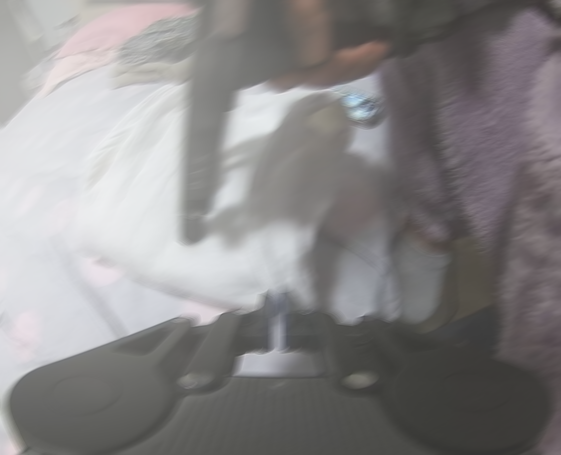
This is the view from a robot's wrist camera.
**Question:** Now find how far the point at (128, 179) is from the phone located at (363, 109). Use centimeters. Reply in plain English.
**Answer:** Estimated: 30.3 cm.

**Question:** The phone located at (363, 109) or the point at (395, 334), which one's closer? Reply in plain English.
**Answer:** The point at (395, 334), by the look of it.

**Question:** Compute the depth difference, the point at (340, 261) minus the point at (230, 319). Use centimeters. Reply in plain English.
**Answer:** 12.6 cm farther.

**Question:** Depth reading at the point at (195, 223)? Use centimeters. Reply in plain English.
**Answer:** Estimated at 16.5 cm.

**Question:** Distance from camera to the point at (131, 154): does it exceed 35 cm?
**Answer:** No.

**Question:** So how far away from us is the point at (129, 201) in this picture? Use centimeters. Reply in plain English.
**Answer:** I'd say 21.8 cm.

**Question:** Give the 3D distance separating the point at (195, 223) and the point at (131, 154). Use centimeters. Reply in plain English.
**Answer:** Roughly 13.0 cm.

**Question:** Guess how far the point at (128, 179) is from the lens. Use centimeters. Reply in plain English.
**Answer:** Around 22.5 cm.

